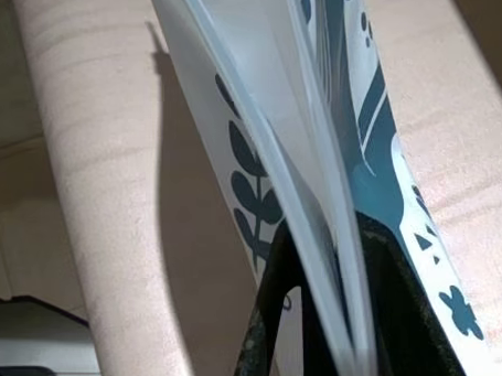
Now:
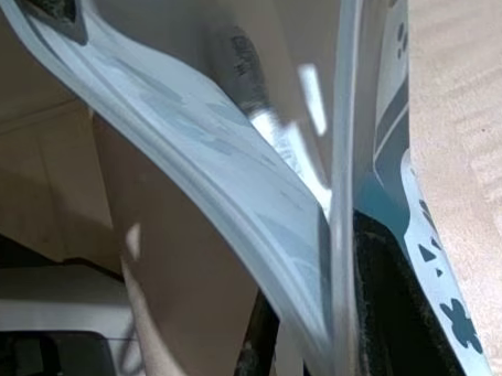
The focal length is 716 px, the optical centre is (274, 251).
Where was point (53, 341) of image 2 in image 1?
out of view
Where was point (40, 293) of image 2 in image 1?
out of view
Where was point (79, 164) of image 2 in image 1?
[24, 205]
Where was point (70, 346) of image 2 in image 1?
out of view
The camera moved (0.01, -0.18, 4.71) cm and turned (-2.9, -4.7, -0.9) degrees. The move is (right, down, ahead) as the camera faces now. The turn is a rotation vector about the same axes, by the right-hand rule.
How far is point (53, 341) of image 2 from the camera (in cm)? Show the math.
Match in image 1: out of view, so can't triangulate
Estimated depth ≈ 76.9 cm
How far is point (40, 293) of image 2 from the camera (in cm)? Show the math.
Match in image 1: out of view, so can't triangulate
Estimated depth ≈ 77.6 cm
